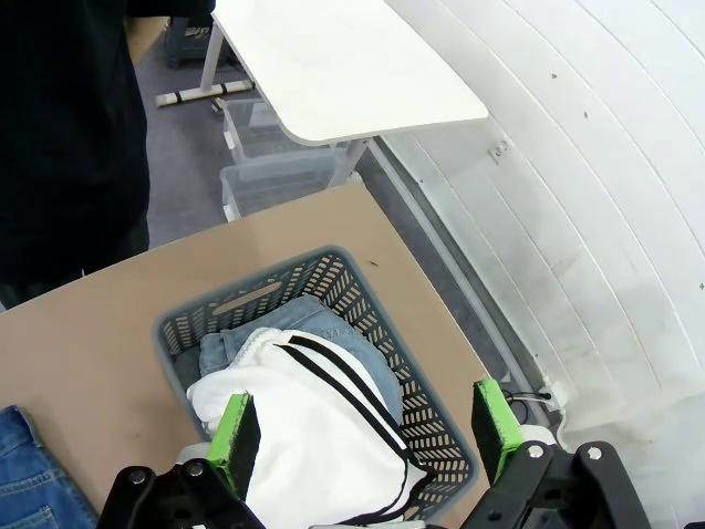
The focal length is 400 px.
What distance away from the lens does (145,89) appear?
5.386 ft

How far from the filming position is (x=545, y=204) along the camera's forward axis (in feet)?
4.620

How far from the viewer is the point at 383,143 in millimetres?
1972

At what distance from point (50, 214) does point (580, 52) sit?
1488 mm

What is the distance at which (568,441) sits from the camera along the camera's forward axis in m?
1.616

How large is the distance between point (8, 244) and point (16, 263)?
4.7cm

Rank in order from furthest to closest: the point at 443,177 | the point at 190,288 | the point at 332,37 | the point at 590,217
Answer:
the point at 443,177 → the point at 590,217 → the point at 332,37 → the point at 190,288

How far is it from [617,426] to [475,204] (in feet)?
3.922

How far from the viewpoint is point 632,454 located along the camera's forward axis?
1324mm

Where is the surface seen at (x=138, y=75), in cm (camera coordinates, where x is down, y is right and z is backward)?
(-95.5, -107.9, -166.2)

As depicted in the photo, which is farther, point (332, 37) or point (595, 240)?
point (595, 240)

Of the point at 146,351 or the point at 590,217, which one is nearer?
the point at 146,351

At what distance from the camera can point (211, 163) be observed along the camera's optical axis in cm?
159.1

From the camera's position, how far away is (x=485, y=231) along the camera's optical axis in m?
1.695

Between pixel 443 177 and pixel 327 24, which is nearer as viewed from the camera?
pixel 327 24

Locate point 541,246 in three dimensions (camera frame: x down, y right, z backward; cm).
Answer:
(-7.4, 76.1, -148.5)

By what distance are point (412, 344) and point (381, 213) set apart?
0.721 feet

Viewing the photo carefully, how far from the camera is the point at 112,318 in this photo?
0.420m

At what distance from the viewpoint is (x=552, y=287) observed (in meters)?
1.495

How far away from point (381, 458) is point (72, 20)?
469 mm

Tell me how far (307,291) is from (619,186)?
3.930 ft

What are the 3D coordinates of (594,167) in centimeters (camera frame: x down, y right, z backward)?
(-34.0, 84.8, -119.2)

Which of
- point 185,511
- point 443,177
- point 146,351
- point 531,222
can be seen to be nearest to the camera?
point 185,511
